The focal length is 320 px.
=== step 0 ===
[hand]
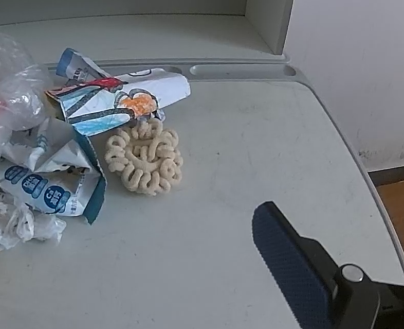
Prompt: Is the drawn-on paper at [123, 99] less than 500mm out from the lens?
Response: yes

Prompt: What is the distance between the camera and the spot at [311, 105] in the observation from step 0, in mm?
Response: 378mm

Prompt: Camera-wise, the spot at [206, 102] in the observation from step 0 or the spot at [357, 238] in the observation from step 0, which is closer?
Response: the spot at [357, 238] in the observation from step 0

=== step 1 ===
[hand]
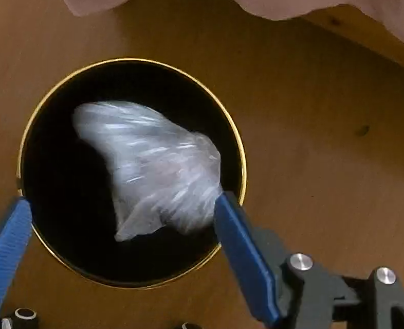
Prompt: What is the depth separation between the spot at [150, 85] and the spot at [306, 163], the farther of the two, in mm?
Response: 209mm

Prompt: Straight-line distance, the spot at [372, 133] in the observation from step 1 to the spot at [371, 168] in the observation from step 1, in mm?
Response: 68mm

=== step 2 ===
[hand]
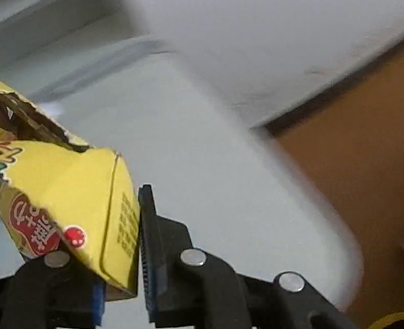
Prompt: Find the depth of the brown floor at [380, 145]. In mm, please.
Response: 1037mm

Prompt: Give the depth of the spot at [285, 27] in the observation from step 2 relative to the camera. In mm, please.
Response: 850mm

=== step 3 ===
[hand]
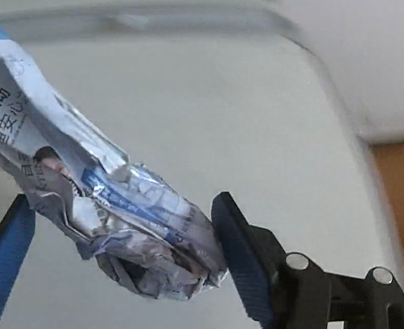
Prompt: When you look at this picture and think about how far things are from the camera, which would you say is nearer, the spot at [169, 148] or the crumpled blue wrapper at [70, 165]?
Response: the crumpled blue wrapper at [70, 165]

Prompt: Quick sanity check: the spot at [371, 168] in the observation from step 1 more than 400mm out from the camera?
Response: yes

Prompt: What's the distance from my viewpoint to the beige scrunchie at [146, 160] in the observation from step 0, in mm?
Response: 257mm

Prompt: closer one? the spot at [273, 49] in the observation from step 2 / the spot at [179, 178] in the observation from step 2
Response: the spot at [179, 178] in the observation from step 2

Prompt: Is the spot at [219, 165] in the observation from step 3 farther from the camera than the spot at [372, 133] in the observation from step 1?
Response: no

